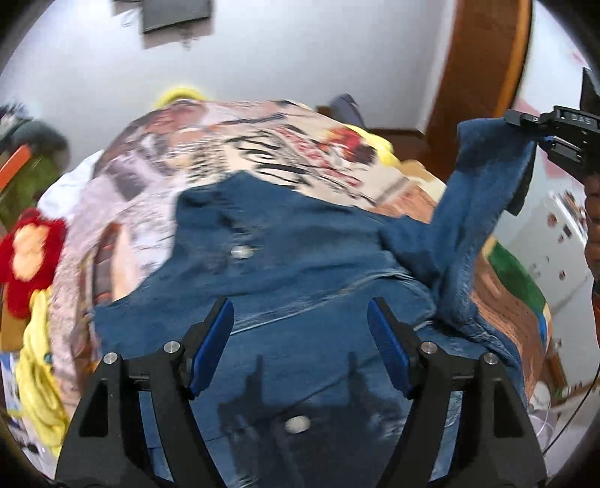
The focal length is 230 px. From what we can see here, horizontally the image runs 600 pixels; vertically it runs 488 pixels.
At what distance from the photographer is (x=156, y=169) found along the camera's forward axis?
0.463 metres

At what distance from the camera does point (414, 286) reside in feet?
0.762

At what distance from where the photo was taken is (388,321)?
90mm

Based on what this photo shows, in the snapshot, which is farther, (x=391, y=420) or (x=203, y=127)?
(x=203, y=127)

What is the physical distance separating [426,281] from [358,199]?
0.616 feet

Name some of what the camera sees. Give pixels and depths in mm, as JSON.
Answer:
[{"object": "denim garment", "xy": [300, 262], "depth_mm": 275}, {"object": "printed blanket", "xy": [262, 149], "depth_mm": 398}]

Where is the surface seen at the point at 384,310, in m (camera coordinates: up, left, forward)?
(-0.031, -0.038, 0.097)

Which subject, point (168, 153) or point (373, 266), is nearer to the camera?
point (373, 266)

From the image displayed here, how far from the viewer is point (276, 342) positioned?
8.36 inches

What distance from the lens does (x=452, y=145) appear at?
5.270 ft

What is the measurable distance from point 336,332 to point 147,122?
2.446ft

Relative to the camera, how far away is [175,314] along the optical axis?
9.50 inches

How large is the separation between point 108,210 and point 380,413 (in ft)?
1.879

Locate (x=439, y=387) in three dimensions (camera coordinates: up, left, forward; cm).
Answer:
(-4.6, -4.4, 5.1)

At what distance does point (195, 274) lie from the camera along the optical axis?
0.263 m

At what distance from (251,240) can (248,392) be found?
0.172 meters

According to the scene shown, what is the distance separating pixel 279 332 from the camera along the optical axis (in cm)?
22.1

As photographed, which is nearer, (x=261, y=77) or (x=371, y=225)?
(x=371, y=225)
